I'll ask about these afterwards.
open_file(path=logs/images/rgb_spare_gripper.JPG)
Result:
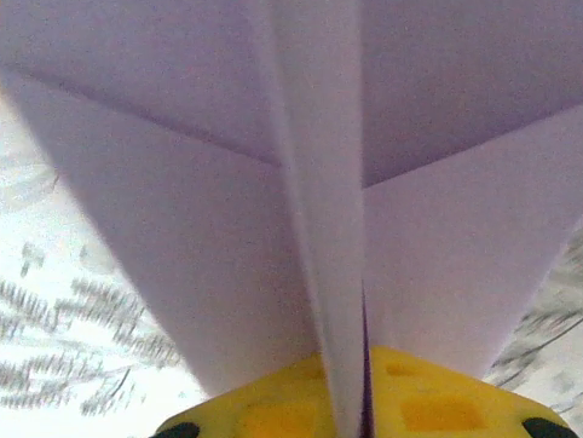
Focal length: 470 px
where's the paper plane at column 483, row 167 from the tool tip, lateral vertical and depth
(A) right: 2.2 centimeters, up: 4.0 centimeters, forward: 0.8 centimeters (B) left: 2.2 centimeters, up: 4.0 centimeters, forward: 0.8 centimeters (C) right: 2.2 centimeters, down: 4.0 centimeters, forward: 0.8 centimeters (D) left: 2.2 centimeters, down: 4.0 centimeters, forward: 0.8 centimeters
A
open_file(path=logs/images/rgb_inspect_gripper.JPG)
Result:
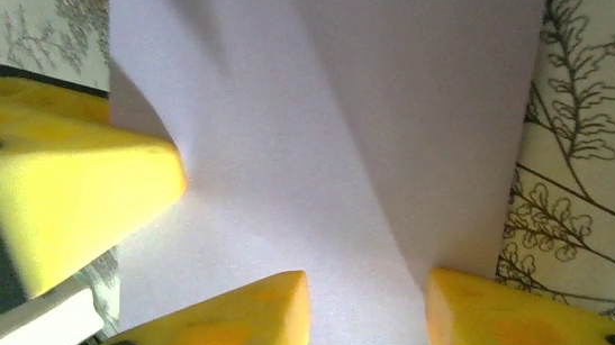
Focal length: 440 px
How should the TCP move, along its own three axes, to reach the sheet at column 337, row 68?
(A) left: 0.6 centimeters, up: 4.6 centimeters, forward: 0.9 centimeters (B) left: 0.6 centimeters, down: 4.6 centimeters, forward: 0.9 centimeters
A
